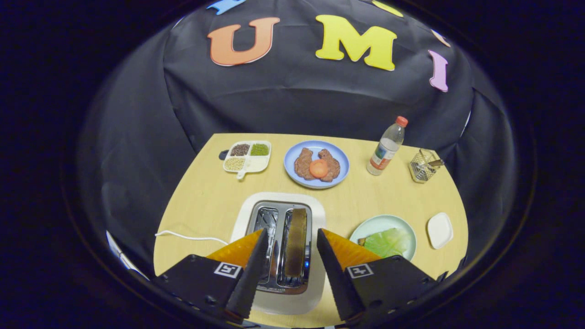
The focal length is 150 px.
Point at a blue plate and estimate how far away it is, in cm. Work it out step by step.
Location: (316, 145)
Edges: (284, 164), (349, 164)
Apparent span = 349 − 284 = 65 px
Actual span ≈ 20.7 cm
Distance = focal length × actual span / apparent span = 150 × 20.7 / 65 = 47.8 cm
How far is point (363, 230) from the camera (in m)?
0.295
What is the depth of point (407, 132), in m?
0.649
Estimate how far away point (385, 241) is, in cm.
25.4
